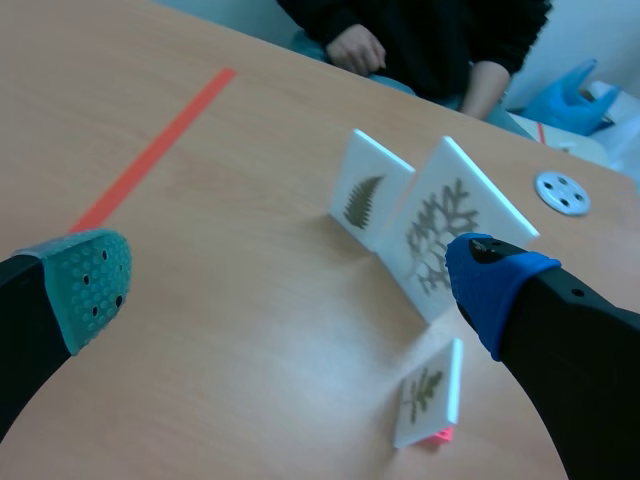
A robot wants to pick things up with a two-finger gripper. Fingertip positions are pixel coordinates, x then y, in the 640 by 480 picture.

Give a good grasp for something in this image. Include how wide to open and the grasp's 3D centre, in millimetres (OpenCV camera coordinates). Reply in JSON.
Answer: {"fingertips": [[431, 339], [440, 450]], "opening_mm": 73, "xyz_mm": [74, 104, 264]}

